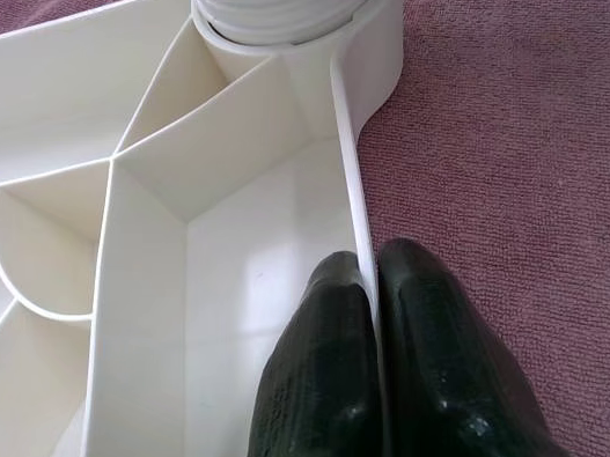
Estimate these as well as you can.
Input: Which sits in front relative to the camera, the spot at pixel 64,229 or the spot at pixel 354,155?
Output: the spot at pixel 354,155
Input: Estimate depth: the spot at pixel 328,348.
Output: 63 millimeters from the camera.
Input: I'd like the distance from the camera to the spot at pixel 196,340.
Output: Estimated at 129 millimeters.
